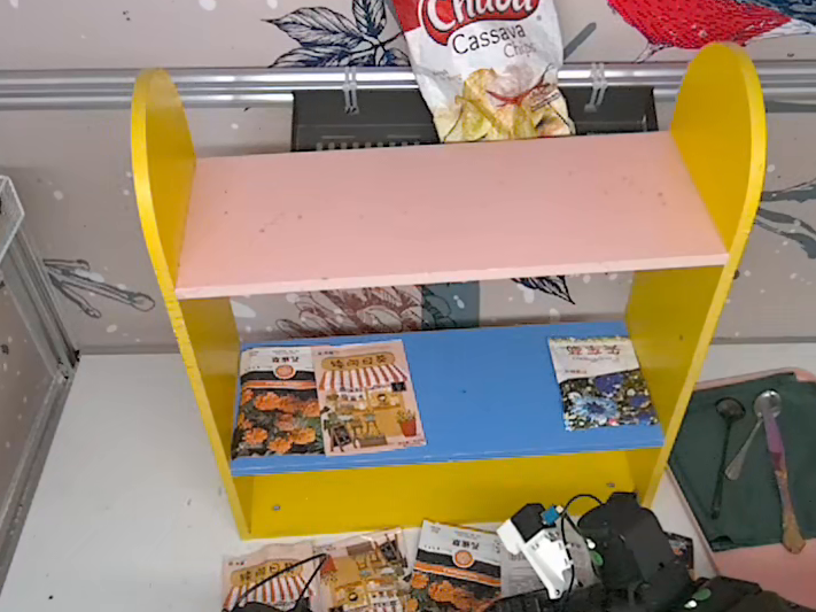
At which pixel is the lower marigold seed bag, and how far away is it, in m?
(279, 392), 0.990 m
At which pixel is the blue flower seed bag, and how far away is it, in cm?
(604, 384), 99.6 cm
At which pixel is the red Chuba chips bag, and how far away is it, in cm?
(478, 7), 83.2 cm
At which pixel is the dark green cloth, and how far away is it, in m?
(748, 459), 1.097 m
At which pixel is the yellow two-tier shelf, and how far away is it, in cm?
(379, 341), 103.1 cm
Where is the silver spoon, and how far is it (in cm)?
(768, 403), 113.7 cm
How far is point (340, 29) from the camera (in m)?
0.942
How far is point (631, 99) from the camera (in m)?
0.931
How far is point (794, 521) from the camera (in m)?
1.028
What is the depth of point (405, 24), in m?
0.849
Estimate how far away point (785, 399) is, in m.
1.142
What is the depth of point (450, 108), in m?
0.894
